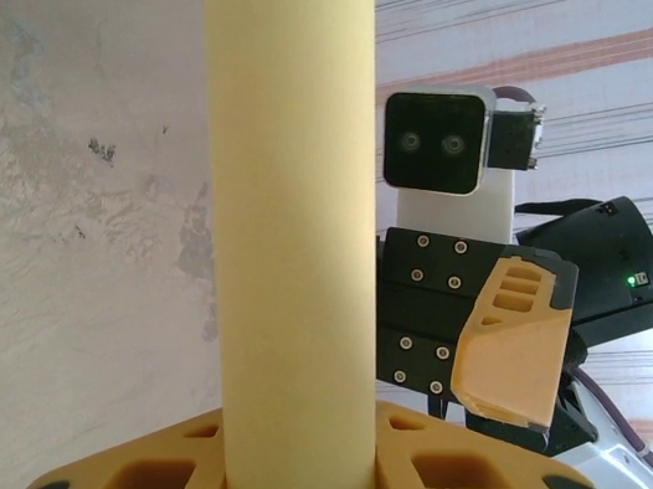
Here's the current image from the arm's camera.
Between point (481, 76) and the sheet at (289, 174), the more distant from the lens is point (481, 76).
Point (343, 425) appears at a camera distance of 64 mm.
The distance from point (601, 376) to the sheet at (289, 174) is 726 mm.
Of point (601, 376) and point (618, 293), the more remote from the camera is point (601, 376).
